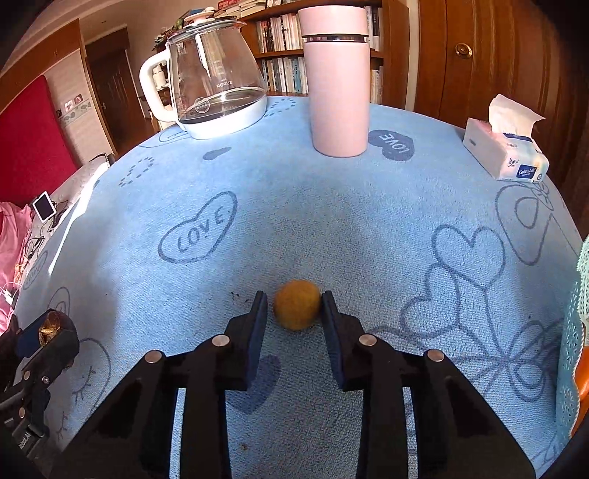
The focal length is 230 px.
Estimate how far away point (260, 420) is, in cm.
9.0
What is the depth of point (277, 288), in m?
0.140
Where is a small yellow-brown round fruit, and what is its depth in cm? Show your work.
Location: (297, 301)
Edge pixels: (297, 280), (297, 330)
Span in the image = 330 - 280 = 50 px
Actual span ≈ 2.7 cm
Depth = focal length · actual span / span in the image = 230 · 2.7 / 50 = 12.4 cm
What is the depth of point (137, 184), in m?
0.238
